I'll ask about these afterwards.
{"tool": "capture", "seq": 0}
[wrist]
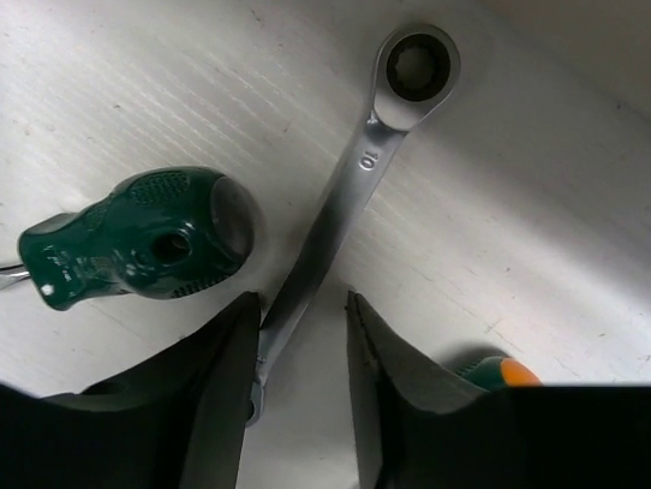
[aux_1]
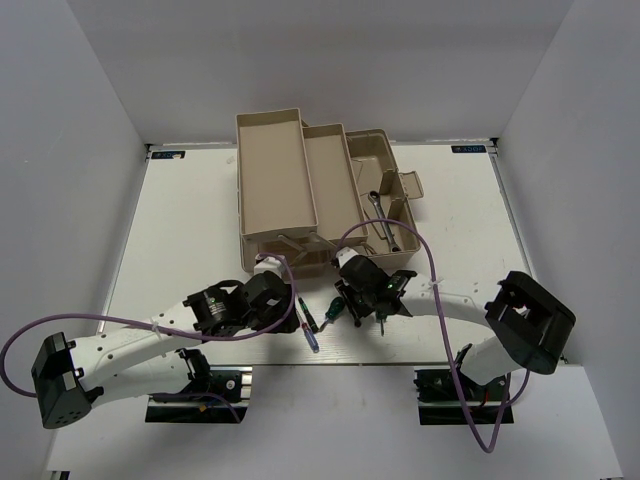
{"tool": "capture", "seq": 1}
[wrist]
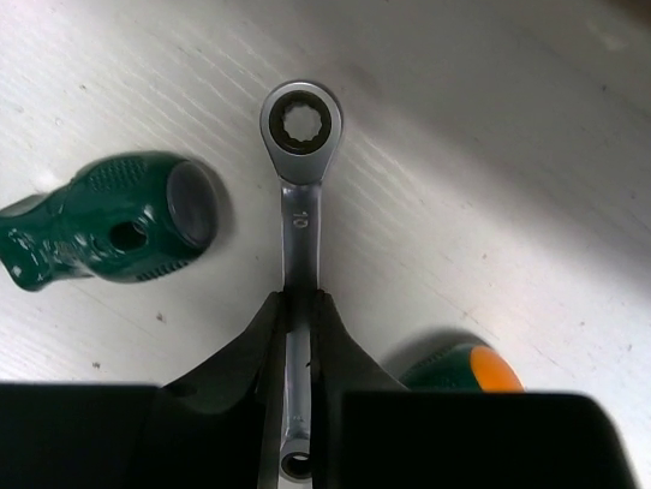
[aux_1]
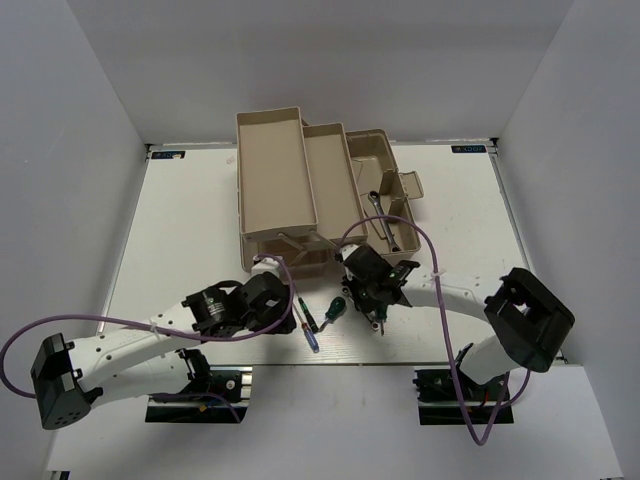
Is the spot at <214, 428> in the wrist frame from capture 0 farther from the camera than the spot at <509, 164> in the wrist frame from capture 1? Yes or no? no
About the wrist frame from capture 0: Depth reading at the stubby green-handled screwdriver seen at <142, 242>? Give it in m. 0.112
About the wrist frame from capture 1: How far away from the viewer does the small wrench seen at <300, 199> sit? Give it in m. 0.134
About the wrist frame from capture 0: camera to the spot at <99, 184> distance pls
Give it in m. 0.139
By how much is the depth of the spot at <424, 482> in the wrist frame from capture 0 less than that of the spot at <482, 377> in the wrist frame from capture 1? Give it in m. 0.079
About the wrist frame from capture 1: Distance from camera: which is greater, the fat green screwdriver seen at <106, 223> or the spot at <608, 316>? spot at <608, 316>
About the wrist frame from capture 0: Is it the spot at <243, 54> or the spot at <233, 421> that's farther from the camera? spot at <243, 54>
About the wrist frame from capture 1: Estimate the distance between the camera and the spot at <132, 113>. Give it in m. 0.131
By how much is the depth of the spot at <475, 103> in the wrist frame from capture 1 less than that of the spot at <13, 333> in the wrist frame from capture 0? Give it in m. 0.031
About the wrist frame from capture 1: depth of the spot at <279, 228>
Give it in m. 0.142
